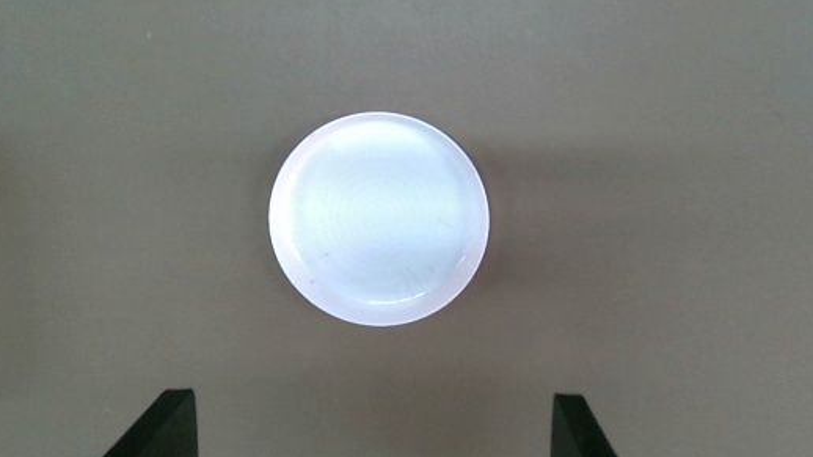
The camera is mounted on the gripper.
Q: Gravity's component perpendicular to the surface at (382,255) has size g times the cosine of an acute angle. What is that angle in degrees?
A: Roughly 1 degree
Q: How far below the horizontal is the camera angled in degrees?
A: Roughly 75 degrees
